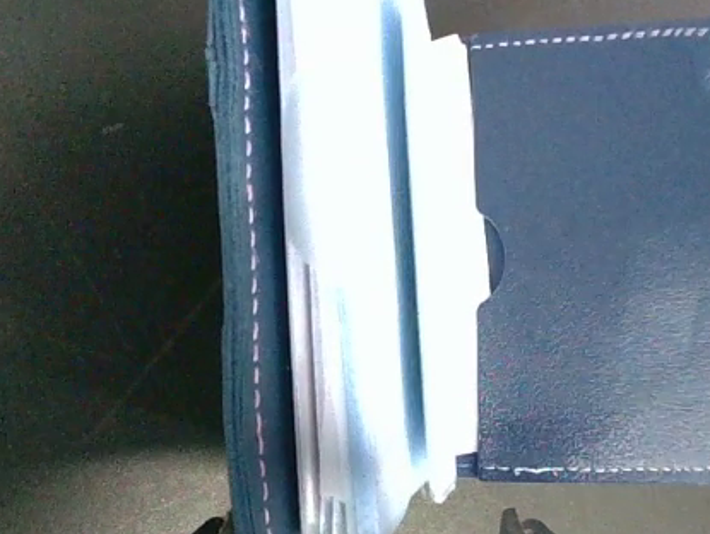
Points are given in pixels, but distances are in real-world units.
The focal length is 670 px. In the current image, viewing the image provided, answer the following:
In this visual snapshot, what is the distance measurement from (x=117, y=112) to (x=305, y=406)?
0.070 metres

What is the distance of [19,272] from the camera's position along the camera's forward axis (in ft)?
0.375

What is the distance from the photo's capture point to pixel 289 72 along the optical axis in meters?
0.089

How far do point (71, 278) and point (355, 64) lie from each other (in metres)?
0.063

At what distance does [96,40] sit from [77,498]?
8.2cm

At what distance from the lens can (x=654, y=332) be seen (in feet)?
0.390

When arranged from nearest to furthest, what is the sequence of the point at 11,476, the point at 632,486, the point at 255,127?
the point at 255,127 → the point at 11,476 → the point at 632,486

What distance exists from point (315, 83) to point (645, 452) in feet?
0.277

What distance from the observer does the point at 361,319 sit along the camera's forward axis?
9.2cm

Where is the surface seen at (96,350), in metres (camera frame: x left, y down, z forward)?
(0.046, 0.015, 0.121)

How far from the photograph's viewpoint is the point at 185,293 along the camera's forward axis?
0.131m

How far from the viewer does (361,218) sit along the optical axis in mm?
93

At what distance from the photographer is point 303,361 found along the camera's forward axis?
8.9 centimetres

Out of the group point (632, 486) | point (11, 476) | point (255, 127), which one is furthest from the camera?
point (632, 486)

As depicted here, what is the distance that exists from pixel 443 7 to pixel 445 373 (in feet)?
0.370

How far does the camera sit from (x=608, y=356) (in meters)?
0.118

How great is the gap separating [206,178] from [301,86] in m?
0.053

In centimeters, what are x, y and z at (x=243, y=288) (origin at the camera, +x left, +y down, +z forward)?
(1.4, 0.3, 8.4)

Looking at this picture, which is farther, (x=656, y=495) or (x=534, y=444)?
(x=656, y=495)

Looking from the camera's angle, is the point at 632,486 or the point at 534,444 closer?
the point at 534,444

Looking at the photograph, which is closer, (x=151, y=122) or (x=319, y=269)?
(x=319, y=269)

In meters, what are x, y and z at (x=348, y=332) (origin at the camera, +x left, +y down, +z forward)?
(0.001, 0.009, 0.090)

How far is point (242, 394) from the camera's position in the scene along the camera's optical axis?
83 mm
